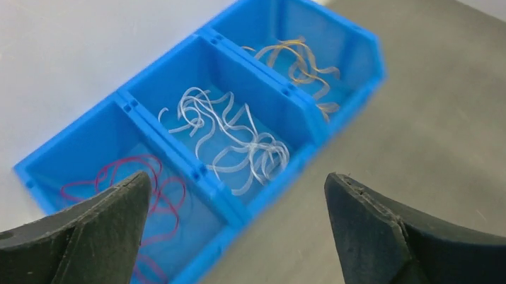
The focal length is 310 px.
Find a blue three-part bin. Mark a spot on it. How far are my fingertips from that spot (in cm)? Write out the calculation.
Where the fingertips would meet: pixel (241, 179), depth ≈ 14.9 cm
Blue three-part bin: pixel (119, 131), depth ≈ 43.6 cm
Forward = object depth − fingertip depth = 43.6 − 14.9 = 28.7 cm
Right of the fingertips ≈ -18.0 cm
Down from the fingertips ≈ -3.2 cm
Distance = √(forward² + right² + down²) = √(28.7² + (-18.0)² + (-3.2)²) = 34.0 cm
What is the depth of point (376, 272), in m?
0.095
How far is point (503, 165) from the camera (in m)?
0.441
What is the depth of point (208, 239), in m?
0.414
